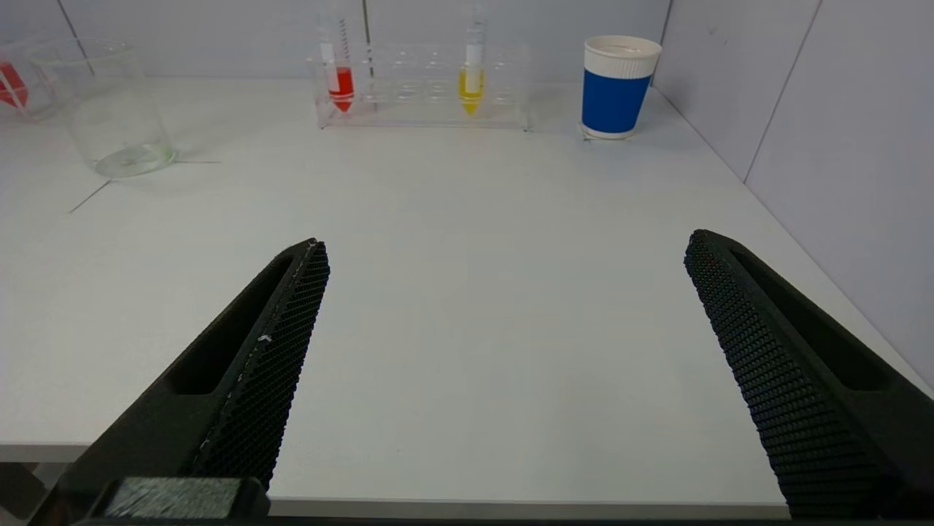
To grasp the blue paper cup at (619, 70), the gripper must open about 6.3 centimetres.
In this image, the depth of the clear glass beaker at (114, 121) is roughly 41.2 centimetres.
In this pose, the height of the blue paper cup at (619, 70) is 8.9 centimetres.
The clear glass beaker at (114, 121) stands 10.3 centimetres high.
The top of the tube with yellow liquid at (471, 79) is 10.1 centimetres above the table.
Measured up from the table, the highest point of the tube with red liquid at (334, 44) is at 10.3 centimetres.
